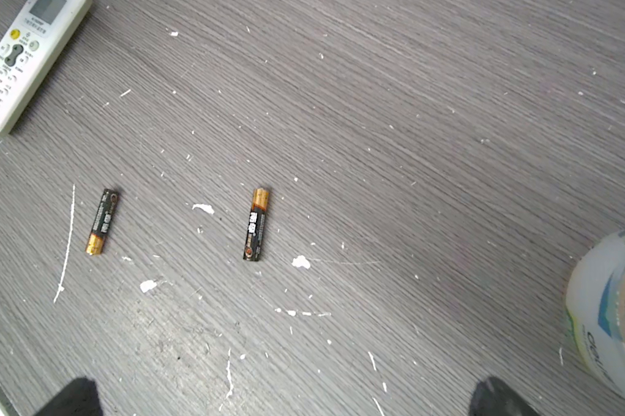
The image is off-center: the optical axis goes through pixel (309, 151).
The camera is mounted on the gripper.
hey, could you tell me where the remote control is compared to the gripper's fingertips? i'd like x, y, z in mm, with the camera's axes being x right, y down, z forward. -194, -152, 236
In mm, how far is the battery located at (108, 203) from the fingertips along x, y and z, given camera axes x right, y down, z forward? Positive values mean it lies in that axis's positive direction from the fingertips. -125, -24, 197
